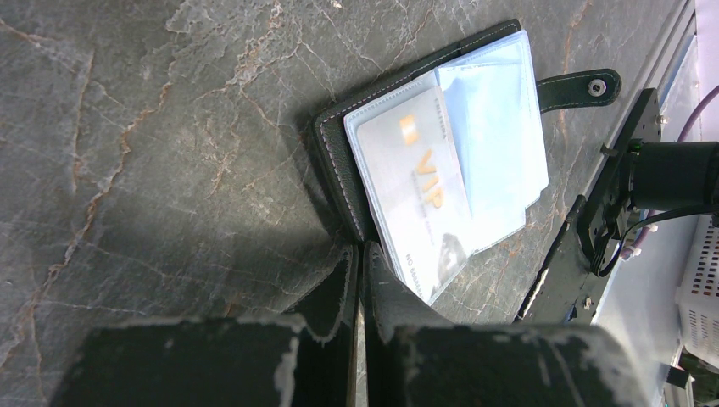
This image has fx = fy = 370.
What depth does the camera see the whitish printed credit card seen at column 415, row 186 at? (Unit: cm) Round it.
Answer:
16 centimetres.
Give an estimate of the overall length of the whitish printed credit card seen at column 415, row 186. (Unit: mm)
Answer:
88 millimetres.
